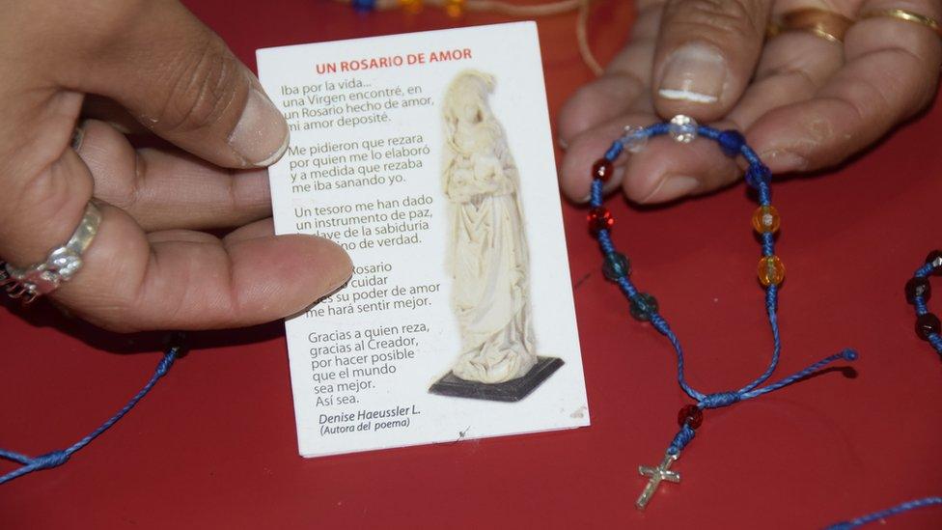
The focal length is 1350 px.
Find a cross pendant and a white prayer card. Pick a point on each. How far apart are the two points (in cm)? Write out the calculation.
Cross pendant: at (656, 478), depth ≈ 27.4 cm
White prayer card: at (428, 238), depth ≈ 28.5 cm
Gap across the image ≈ 6.8 cm
Depth gap = 28.5 - 27.4 = 1.1 cm
Total distance = sqrt(gap across the image^2 + depth gap^2) = sqrt(6.8^2 + 1.1^2) = 6.9 cm
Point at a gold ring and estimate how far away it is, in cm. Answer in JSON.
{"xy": [812, 23], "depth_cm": 32.2}
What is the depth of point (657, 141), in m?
0.299
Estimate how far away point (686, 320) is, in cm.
29.6
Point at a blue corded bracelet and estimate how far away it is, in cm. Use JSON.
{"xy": [649, 301], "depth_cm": 29.2}
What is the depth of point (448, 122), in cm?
28.8
